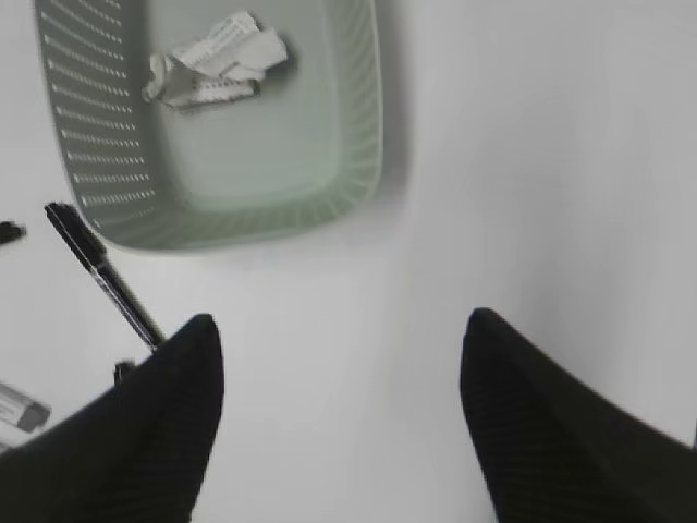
Q1. please estimate depth for the point at x=259, y=292
Measure in centimetres.
A1. Approximately 34.5cm.

Q2. Find the distance between the point at x=353, y=428 and the camera. Measure in centimetres.
A2. About 35.7cm from the camera.

Q3. Looking at this photo, what's the depth of the point at x=313, y=215 in centimetres?
A3. About 30.9cm from the camera.

Q4. Based on this photo, what's the distance between the point at x=259, y=292 and the point at x=353, y=428 in centimetres?
A4. Looks like 11.0cm.

Q5. Based on this photo, what's the distance between the point at x=313, y=215 and the point at x=350, y=437 in centimetres?
A5. About 15.5cm.

Q6. What's the spatial distance between the point at x=355, y=399 and the point at x=307, y=347 in centimetres?
A6. About 4.8cm apart.

